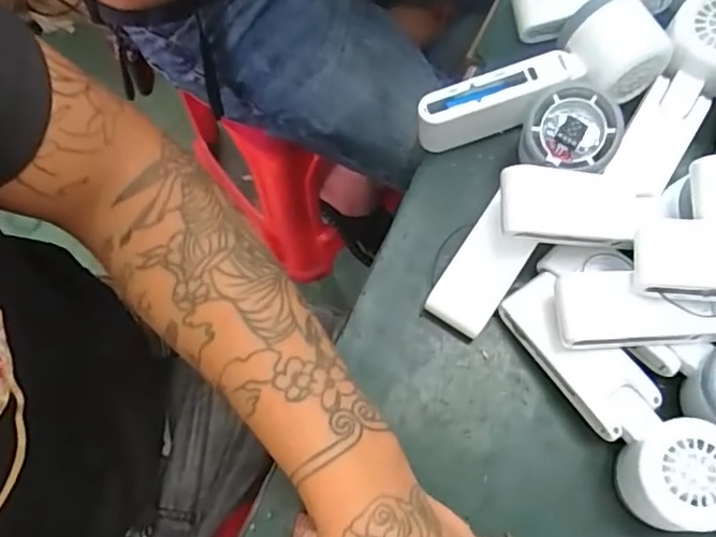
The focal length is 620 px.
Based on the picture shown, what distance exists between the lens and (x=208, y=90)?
67.6 centimetres

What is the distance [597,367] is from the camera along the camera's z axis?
35.7 centimetres

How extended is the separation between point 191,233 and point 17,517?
0.207m

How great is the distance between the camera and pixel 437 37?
32.26 inches

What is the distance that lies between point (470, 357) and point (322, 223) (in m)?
0.659

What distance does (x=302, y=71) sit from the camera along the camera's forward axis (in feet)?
2.102

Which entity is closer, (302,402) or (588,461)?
(302,402)

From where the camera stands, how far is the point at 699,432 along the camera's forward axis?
322 mm

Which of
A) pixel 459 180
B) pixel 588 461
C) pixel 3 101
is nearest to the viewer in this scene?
pixel 3 101

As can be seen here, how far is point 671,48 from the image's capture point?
40.2 centimetres

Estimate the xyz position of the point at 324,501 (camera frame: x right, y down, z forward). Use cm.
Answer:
(-1.6, 11.1, 29.2)

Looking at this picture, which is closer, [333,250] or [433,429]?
[433,429]

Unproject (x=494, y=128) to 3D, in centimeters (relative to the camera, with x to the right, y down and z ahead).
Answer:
(9.2, -9.4, 42.0)

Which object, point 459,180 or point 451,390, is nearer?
point 451,390

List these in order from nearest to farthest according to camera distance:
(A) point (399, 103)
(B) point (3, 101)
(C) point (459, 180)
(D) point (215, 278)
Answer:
(B) point (3, 101) → (D) point (215, 278) → (C) point (459, 180) → (A) point (399, 103)

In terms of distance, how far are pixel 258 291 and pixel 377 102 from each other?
37.8 centimetres

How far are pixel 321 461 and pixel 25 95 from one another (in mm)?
213

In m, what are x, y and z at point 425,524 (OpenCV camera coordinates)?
(0.033, 0.123, 0.292)

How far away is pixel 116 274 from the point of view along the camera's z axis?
356 millimetres

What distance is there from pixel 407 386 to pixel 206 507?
25.7cm

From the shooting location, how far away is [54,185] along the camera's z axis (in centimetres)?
31.9

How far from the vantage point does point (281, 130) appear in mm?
684

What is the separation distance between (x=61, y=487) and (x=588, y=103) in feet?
1.337
